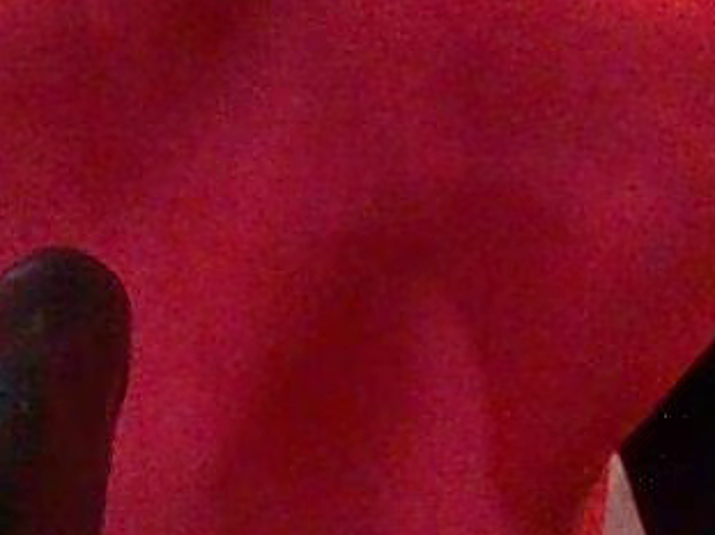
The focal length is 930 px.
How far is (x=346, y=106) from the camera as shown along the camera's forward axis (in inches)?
3.44

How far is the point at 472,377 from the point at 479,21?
0.032 m

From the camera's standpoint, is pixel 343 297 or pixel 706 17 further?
pixel 343 297

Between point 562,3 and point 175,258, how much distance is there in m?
0.056

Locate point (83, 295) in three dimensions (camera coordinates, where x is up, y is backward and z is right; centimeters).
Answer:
(-0.2, -8.2, -2.4)

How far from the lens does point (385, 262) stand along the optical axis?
0.092 metres

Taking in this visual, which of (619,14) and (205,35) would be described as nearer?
(619,14)

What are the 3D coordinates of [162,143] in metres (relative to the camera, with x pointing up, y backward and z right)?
(0.014, -0.103, -0.022)

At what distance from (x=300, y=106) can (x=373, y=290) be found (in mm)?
20

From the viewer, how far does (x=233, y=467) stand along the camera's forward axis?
119 millimetres

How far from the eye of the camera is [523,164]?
0.075 metres

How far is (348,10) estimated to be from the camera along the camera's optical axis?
0.083m

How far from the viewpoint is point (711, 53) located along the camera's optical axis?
2.62 inches

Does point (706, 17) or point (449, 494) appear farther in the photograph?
point (449, 494)

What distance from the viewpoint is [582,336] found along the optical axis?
7.5cm

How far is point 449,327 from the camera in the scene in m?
0.087

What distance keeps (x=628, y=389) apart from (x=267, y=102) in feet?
0.147

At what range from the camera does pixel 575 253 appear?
2.90 inches

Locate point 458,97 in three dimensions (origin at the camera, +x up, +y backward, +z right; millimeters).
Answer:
(14, -78, 8)

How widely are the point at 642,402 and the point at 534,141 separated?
2.2 cm
